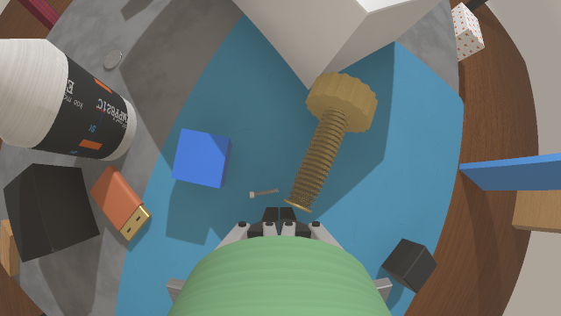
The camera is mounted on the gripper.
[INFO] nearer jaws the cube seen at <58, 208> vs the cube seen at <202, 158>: the cube seen at <202, 158>
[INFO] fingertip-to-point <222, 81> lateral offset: 4.4 centimetres left
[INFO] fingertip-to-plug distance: 11.8 centimetres
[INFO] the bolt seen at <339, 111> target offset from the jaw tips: 3.9 centimetres right, 7.7 centimetres up, 0.4 centimetres back
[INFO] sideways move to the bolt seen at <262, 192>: 1.2 centimetres left
